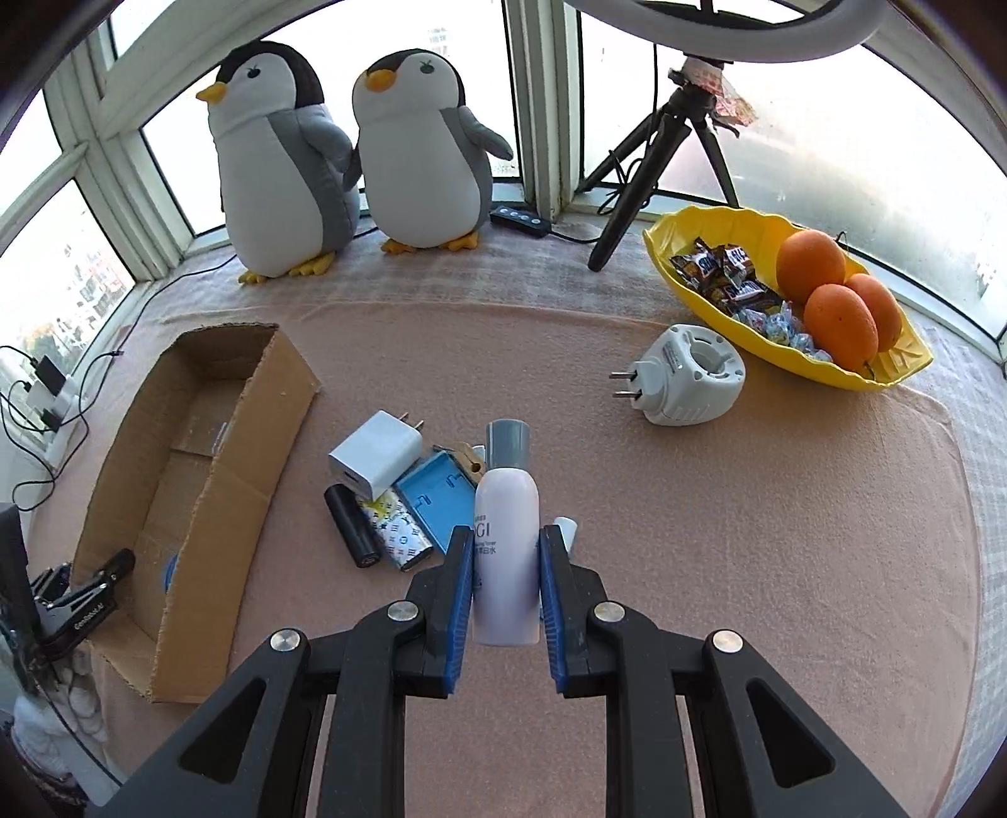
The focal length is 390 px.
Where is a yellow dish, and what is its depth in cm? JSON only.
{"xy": [753, 231], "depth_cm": 28.6}
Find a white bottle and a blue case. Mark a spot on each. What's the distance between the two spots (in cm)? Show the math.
White bottle: pixel (505, 583), depth ≈ 10.6 cm
Blue case: pixel (438, 493), depth ≈ 21.9 cm
Gap in the image plane ≈ 3.9 cm
Depth gap = 21.9 - 10.6 = 11.3 cm
Distance = sqrt(gap in the image plane^2 + depth gap^2) = sqrt(3.9^2 + 11.3^2) = 12.0 cm
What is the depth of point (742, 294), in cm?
25.7
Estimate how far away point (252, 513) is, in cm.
20.3
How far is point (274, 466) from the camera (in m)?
0.225
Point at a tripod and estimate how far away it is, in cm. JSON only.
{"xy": [662, 148], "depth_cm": 22.4}
